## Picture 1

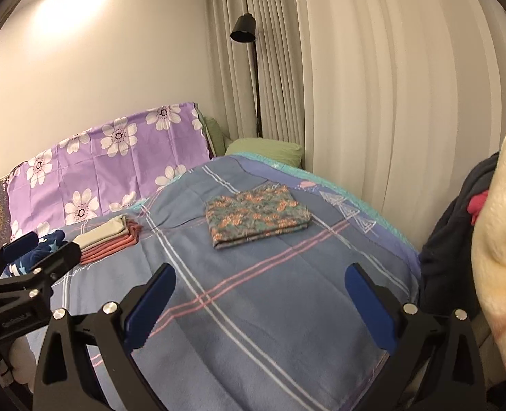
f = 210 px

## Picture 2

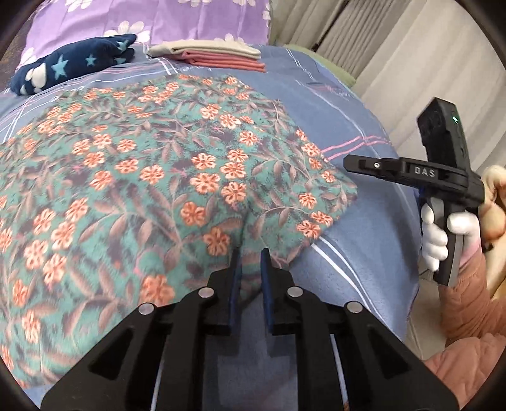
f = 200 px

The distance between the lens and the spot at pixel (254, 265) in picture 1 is 35cm.
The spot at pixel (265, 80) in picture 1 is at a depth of 109cm.
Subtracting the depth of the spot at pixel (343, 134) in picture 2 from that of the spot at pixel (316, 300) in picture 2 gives -26cm.
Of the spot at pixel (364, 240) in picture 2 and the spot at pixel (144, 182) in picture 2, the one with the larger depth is the spot at pixel (364, 240) in picture 2.
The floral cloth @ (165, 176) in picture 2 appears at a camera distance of 14cm.
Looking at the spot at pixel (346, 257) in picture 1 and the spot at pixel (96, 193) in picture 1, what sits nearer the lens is the spot at pixel (346, 257) in picture 1.
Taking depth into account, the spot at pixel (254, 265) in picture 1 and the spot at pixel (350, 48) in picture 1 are 88cm apart.
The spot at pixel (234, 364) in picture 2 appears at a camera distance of 9cm.
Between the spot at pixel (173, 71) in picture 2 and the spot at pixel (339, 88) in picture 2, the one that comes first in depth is the spot at pixel (173, 71) in picture 2.
